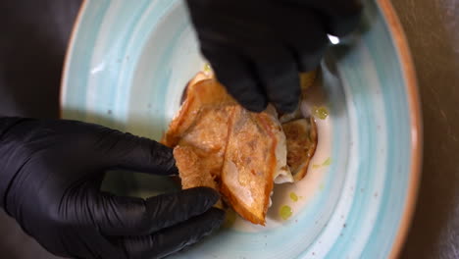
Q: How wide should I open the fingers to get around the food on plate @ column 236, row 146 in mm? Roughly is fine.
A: 101 mm
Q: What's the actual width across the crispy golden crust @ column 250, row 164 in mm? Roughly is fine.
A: 36 mm
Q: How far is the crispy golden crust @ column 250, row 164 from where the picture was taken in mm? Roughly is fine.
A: 396 mm
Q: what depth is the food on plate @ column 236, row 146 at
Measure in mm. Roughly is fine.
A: 404 mm
